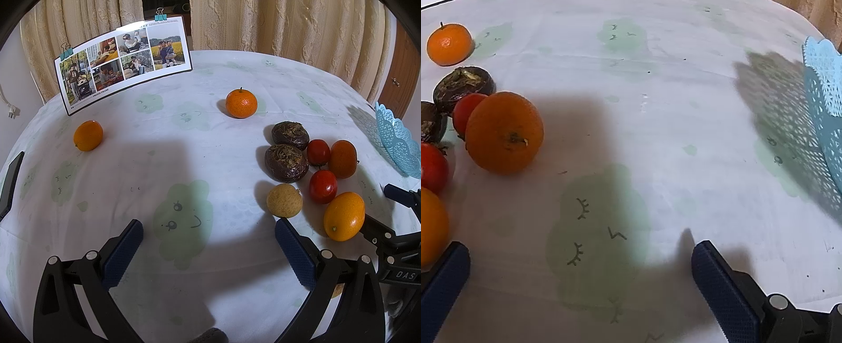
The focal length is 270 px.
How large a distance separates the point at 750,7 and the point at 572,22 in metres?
0.300

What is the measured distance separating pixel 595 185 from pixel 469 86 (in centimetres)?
9.8

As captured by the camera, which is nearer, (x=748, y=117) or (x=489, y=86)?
(x=489, y=86)

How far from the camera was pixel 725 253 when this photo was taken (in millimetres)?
122

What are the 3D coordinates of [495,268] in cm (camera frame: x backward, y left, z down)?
(-10.2, 5.7, 4.2)

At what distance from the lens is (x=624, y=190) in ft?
0.437

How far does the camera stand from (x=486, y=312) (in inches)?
3.55

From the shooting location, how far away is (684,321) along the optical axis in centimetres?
10.1

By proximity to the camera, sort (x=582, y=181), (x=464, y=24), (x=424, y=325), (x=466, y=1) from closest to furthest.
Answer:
(x=424, y=325) → (x=582, y=181) → (x=464, y=24) → (x=466, y=1)

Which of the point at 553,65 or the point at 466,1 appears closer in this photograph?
the point at 553,65

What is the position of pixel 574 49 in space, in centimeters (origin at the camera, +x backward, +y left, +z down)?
(-20.4, 4.3, -10.0)

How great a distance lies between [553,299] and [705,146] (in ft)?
0.378

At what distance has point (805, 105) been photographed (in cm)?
21.0

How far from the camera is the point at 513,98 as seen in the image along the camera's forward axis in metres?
0.114

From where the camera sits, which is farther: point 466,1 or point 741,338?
point 466,1

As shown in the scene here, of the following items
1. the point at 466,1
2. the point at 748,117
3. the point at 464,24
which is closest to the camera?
the point at 748,117

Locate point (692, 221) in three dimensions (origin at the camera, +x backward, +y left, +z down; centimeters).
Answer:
(-12.9, -3.0, 2.4)

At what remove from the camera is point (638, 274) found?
0.364 feet

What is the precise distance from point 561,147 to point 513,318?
0.090m

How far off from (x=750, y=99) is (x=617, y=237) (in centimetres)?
15.1

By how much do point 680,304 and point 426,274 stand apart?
0.099 meters

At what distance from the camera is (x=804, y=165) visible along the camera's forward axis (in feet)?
0.538

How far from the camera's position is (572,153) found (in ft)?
0.466
